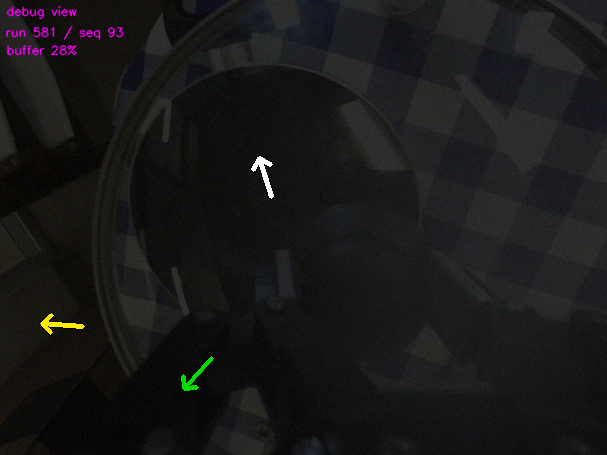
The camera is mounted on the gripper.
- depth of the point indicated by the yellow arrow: 1239 millimeters
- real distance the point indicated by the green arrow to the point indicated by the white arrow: 135 millimeters
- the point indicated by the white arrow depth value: 212 millimeters
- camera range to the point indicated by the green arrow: 94 millimeters
